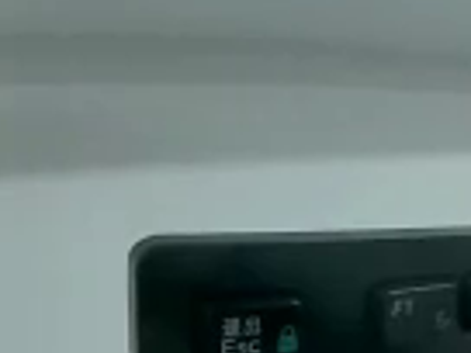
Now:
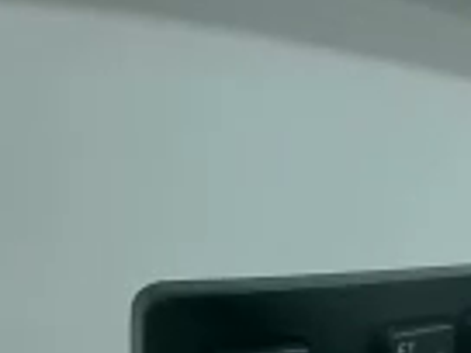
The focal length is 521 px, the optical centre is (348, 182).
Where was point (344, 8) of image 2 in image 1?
[333, 112]
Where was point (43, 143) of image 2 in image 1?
[56, 312]
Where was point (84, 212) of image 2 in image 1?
out of view
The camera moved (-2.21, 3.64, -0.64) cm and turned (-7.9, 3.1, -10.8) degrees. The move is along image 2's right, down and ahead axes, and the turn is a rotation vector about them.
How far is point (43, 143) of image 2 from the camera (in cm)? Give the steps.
In image 1: (56, 312)
Lens distortion: too large to triangulate
Depth ≈ 38.8 cm
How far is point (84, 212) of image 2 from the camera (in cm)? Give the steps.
In image 1: out of view, so can't triangulate
Depth ≈ 39.8 cm
